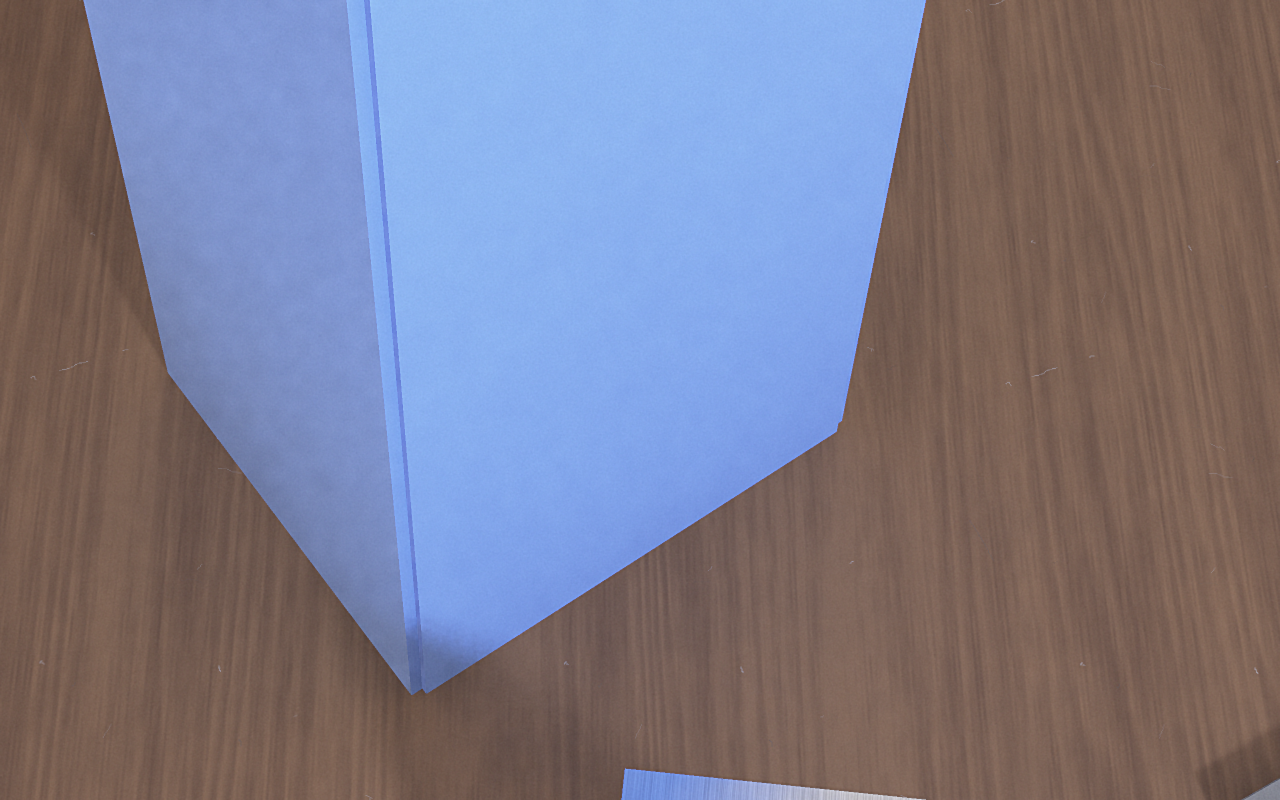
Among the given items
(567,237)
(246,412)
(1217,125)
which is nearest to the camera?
(567,237)

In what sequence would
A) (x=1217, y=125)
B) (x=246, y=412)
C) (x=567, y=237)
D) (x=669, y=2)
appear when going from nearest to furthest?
(x=669, y=2)
(x=567, y=237)
(x=246, y=412)
(x=1217, y=125)

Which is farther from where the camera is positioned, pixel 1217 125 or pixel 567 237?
pixel 1217 125

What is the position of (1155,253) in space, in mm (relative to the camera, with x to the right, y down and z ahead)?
(276, -79, 1370)

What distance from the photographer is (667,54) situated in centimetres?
92.6

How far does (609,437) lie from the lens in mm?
1136

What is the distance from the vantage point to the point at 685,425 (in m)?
1.179

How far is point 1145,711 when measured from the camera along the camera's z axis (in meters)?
1.227

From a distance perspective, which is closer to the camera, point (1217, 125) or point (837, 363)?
point (837, 363)

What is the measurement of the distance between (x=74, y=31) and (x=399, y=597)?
460 mm

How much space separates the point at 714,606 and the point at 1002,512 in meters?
0.156

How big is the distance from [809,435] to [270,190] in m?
0.398

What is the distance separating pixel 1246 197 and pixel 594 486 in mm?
444

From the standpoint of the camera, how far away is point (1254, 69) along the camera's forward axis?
143.9cm

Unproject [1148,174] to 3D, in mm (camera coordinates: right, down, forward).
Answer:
(278, -123, 1397)

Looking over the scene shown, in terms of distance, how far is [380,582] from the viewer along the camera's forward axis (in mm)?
1152

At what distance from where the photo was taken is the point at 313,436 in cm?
111.6

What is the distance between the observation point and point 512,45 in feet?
2.817

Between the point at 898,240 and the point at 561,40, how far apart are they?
0.521 meters

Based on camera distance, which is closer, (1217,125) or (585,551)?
(585,551)

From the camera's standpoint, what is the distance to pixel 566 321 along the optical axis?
3.376 feet

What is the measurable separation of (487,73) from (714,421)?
366 millimetres

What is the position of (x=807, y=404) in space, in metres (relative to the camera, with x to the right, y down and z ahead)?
(0.082, 0.002, 1.253)
